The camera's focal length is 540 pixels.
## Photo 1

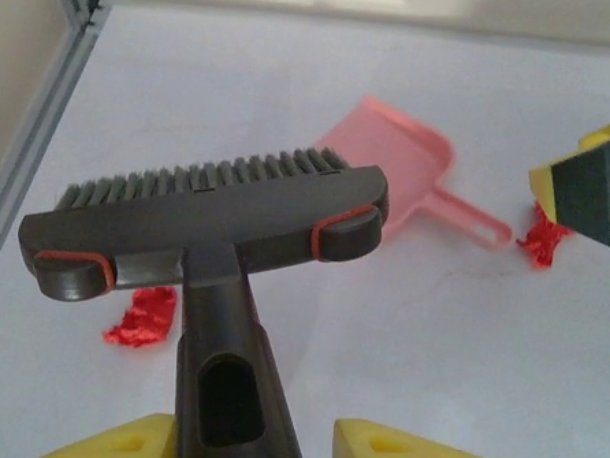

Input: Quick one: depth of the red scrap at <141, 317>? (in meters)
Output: about 0.420 m
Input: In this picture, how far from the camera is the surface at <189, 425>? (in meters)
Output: about 0.091 m
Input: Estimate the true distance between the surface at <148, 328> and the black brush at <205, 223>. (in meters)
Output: about 0.267 m
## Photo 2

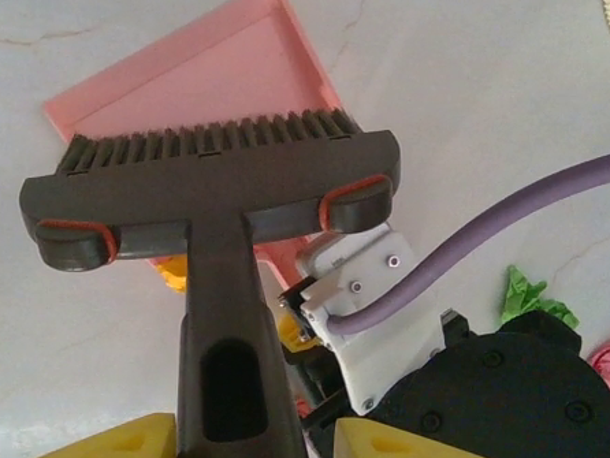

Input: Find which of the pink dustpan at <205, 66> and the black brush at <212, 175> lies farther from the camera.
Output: the pink dustpan
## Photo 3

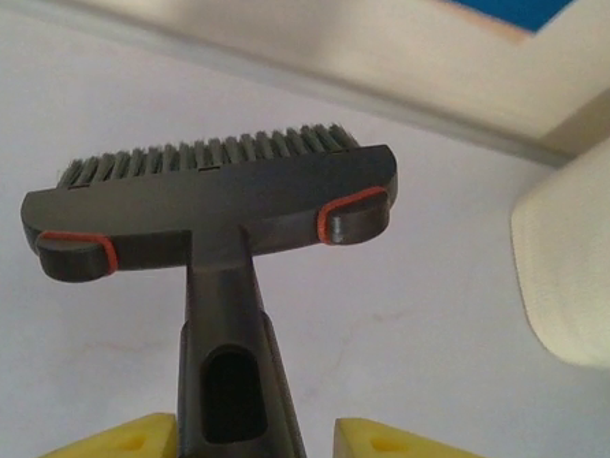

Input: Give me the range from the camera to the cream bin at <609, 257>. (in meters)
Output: about 0.488 m
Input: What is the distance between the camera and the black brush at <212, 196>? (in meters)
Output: about 0.192 m
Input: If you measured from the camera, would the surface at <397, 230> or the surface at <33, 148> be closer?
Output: the surface at <33, 148>
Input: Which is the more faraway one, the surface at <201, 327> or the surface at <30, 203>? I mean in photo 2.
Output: the surface at <30, 203>
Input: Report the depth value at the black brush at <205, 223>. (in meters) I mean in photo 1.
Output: about 0.179 m
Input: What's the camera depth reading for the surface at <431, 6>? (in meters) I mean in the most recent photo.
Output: about 0.519 m
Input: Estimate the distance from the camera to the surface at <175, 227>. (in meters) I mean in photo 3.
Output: about 0.176 m
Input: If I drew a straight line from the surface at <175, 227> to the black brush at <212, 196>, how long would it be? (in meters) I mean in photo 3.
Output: about 0.022 m
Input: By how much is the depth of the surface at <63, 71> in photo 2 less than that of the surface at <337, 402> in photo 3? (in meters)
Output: 0.195 m
